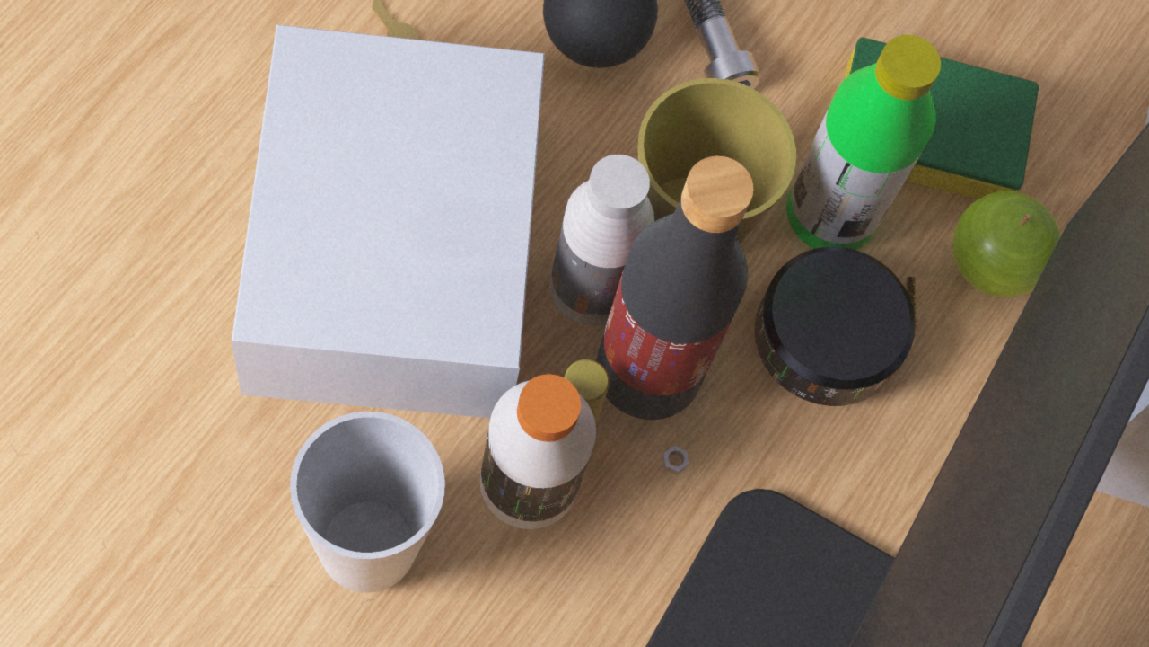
**Which is the far one, the key at <393, 23> or the bottle at <678, 295>? Answer in a sentence.**
Checking the key at <393, 23> against the bottle at <678, 295>, the farther from the camera turns out to be the key.

**For this image, determine the depth of the can at <834, 326>. No need to be exact. Answer in a sentence.**
The range from the camera to the can at <834, 326> is 105 centimetres.

**Find the distance between the box at <390, 223> and the camera. No need to be exact. Answer in a sentence.**
Measured from the camera, the box at <390, 223> is 100 centimetres away.

**What's the camera's distance to the surface at <1109, 250>? No need to be exact. Tell me briefly.**
The camera depth at the surface at <1109, 250> is 77 centimetres.

**checking depth order, the surface at <540, 4> or the surface at <920, 84> nearer the camera? Answer in a sentence.**
Out of the surface at <540, 4> and the surface at <920, 84>, closest to the camera is the surface at <920, 84>.

**Give me the depth of the surface at <45, 250>. No need to be exact. Answer in a sentence.**
Judging by eye, the surface at <45, 250> is 106 centimetres from the camera.

**For this image, determine the depth of the surface at <804, 634>. No need to be exact. Answer in a sentence.**
The estimated depth of the surface at <804, 634> from the camera is 101 centimetres.

**Measure how far the key at <393, 23> and the can at <834, 326> are from each other. No need to be exact. Answer in a sentence.**
In the real scene, the key at <393, 23> and the can at <834, 326> are separated by 32 centimetres, point to point.

